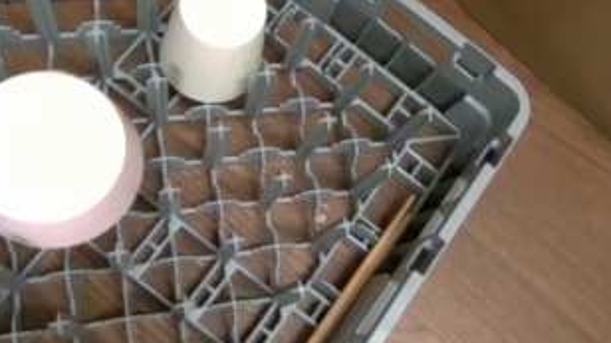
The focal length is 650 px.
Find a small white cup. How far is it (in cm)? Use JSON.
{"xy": [213, 38], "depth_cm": 41.7}
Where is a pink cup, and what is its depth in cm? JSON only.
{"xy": [50, 143], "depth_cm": 40.0}
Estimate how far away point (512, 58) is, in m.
0.601
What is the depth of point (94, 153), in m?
0.405
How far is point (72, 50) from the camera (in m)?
0.504
